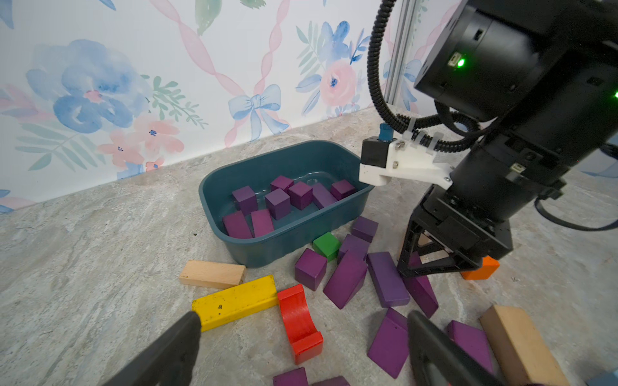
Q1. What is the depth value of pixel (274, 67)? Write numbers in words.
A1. Twenty-one inches.

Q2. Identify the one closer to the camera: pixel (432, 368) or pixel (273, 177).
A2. Pixel (432, 368).

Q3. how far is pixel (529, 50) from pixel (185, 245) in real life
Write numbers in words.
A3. Fifteen inches.

